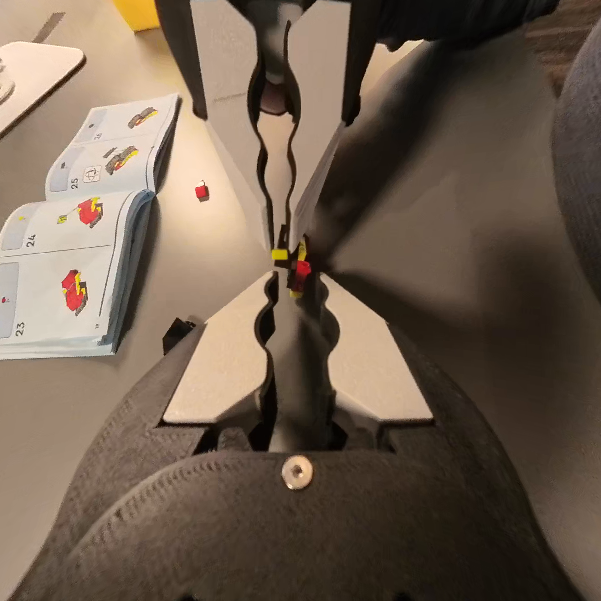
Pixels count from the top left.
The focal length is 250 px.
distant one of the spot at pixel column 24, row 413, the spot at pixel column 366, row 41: The spot at pixel column 24, row 413
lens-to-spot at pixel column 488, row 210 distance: 173 millimeters
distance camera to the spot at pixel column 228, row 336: 89 millimeters
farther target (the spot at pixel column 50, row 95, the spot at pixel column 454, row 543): The spot at pixel column 50, row 95
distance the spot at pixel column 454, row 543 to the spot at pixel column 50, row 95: 491 millimeters
